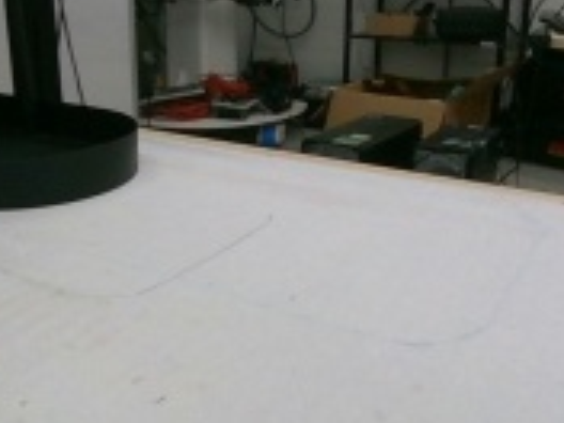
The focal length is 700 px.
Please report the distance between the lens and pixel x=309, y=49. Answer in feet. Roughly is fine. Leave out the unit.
12
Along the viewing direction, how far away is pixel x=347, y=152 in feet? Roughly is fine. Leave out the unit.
6
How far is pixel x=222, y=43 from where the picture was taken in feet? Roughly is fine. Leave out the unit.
11
